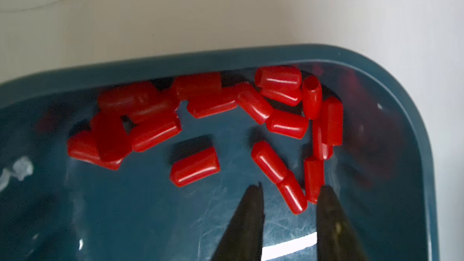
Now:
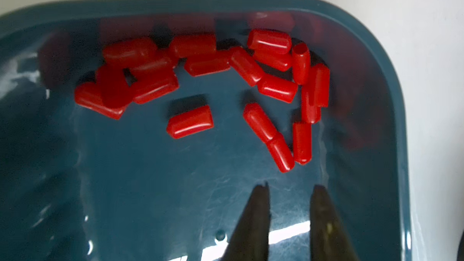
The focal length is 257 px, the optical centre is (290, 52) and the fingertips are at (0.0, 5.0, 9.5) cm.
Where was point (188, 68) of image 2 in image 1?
[192, 110]
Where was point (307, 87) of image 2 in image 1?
[319, 121]
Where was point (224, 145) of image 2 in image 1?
[231, 187]
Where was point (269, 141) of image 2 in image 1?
[280, 182]
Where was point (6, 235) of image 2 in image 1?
out of view
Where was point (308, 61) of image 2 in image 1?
[319, 95]
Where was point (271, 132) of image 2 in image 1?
[282, 172]
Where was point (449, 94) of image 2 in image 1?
[463, 117]
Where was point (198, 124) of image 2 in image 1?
[203, 168]
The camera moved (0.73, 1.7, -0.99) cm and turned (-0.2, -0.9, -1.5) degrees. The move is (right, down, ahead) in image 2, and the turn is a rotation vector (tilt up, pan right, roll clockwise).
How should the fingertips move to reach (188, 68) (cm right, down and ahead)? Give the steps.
Same point in image 1: (192, 110)
Lens distortion: small
With the camera's turn undone = (192, 110) rotated by (0.2, 0.9, 1.5) degrees = (195, 106)
Parallax in y = 106 - 68 = 38 px
Pixels from centre = 106 - 52 = 54 px
Depth = (focal length · move down - pixels from centre · move ahead) / parallax = (257 · 1.7 - 54 · (-0.99)) / 38 = (436.9 - (-53.46)) / 38 = 490.36 / 38 = 12.9 cm
Right of the camera = (x - centre x) · depth / focal length = (188 - 290) · 12.9 / 257 = -5.1 cm
Down from the camera = (y - centre y) · depth / focal length = (68 - 52) · 12.9 / 257 = 0.8 cm
From the fingertips = (right, down, depth) - fingertips = (-5.1, 0.8, 12.9) - (0.0, 5.0, 9.5) = (-5.1, -4.2, 3.4) cm
Is that point where the fingertips would close? no
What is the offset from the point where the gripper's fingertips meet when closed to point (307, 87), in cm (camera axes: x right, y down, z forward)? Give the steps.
Same point in image 1: (319, 121)
Lens distortion: small
With the camera's turn undone = (319, 121) rotated by (0.2, 0.9, 1.5) degrees = (321, 121)
Parallax in y = 121 - 87 = 34 px
Pixels from centre = 121 - 52 = 69 px
Depth = (focal length · move down - pixels from centre · move ahead) / parallax = (257 · 1.7 - 69 · (-0.99)) / 34 = (436.9 - (-68.31)) / 34 = 505.21 / 34 = 14.9 cm
Right of the camera ≈ 0.9 cm
Down from the camera ≈ 1.8 cm
From the fingertips = (right, down, depth) - fingertips = (0.9, 1.8, 14.9) - (0.0, 5.0, 9.5) = (0.9, -3.2, 5.4) cm
Is that point where the fingertips would close? no
